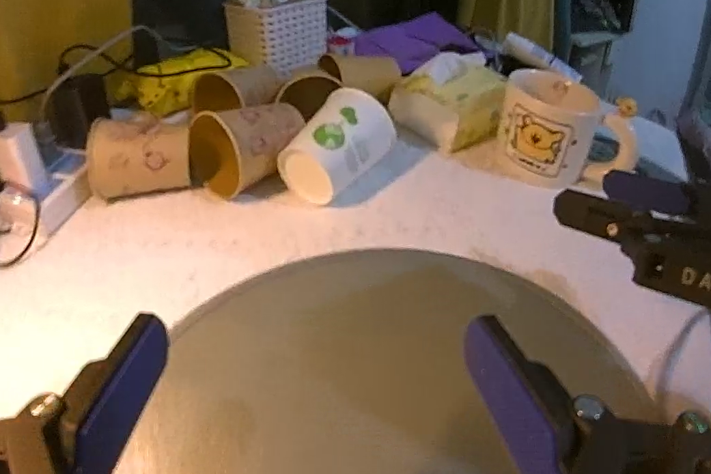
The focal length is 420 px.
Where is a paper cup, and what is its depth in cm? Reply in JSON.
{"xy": [351, 132], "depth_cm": 31.5}
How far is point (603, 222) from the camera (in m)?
0.155
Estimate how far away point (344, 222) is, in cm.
31.6
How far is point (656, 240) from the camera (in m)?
0.116
